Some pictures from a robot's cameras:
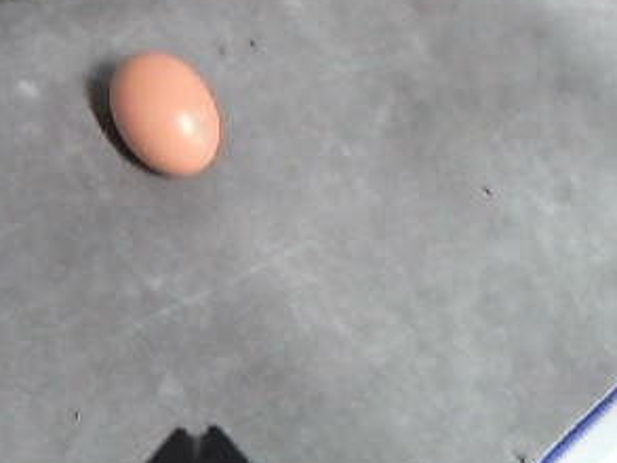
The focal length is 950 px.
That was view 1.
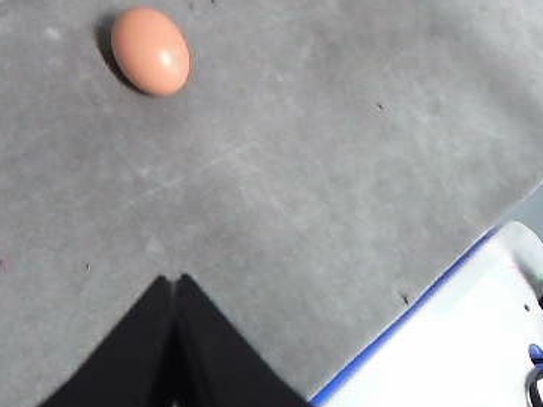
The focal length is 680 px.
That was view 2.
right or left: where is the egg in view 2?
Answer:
Left
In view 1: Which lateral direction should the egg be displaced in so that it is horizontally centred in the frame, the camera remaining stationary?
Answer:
Right
